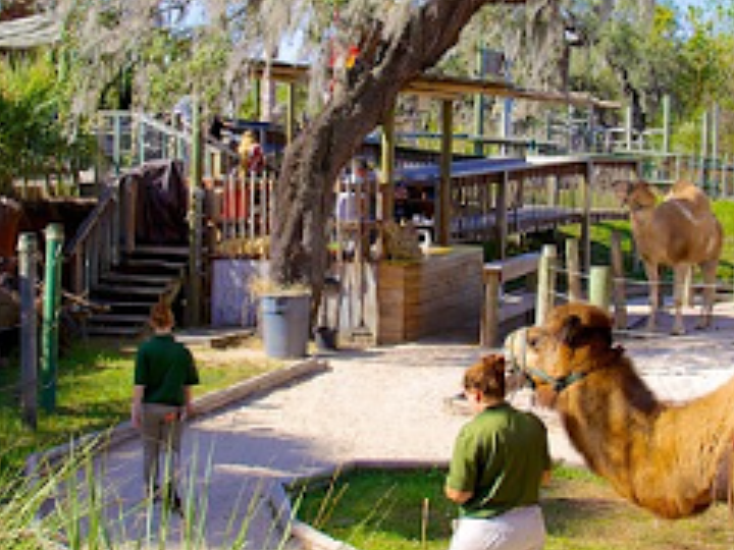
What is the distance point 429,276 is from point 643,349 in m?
2.86

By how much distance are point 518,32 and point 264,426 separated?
12.5 metres

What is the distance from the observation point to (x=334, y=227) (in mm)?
18687

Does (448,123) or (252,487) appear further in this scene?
(448,123)

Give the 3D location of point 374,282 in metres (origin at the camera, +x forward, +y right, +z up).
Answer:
(17.96, 0.10, -0.09)

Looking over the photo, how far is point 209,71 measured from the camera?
27.9 metres

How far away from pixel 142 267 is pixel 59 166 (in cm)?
168

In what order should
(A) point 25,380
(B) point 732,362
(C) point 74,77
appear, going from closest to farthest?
(A) point 25,380
(B) point 732,362
(C) point 74,77

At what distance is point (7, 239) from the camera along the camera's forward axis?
17.5 m

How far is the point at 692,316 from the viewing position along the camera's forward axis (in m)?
20.5

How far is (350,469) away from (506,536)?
5.06 m

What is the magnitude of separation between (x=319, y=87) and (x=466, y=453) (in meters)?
11.8

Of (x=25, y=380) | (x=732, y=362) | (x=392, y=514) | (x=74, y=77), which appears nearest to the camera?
(x=392, y=514)

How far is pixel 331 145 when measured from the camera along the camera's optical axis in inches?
674

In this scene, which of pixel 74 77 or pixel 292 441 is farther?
pixel 74 77

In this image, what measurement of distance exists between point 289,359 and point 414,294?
8.49 ft

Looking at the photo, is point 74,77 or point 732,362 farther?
point 74,77

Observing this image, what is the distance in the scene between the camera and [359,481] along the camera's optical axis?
403 inches

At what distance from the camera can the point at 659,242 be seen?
62.9 feet

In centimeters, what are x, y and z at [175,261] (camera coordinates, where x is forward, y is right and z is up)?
(1967, -247, 18)

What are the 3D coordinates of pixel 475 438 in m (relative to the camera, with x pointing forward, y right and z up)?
(5.53, 0.40, -0.60)

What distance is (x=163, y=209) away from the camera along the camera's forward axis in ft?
68.1

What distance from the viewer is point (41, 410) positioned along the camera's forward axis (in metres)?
12.1
